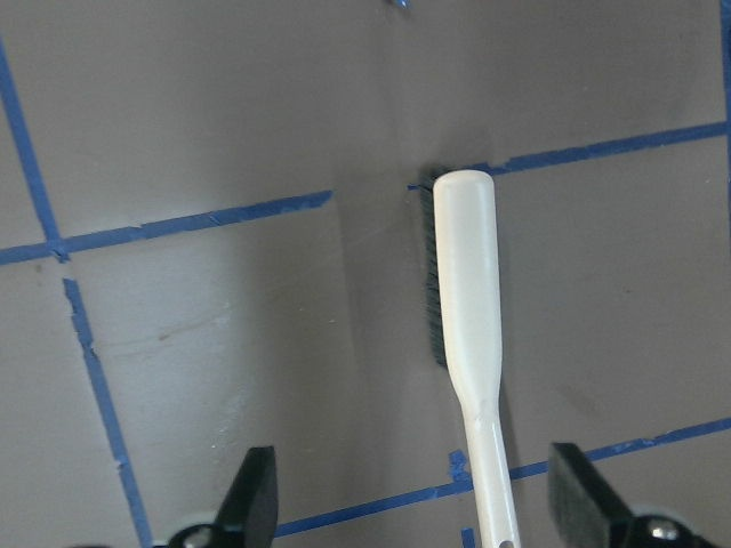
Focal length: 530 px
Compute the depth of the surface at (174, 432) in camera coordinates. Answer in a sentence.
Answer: The scene depth at the surface at (174, 432) is 16.8 inches.
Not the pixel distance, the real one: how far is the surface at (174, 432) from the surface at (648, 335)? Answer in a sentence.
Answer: As the crow flies, the surface at (174, 432) to the surface at (648, 335) is 16.2 inches.
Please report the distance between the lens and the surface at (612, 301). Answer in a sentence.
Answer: The distance from the camera to the surface at (612, 301) is 17.8 inches.
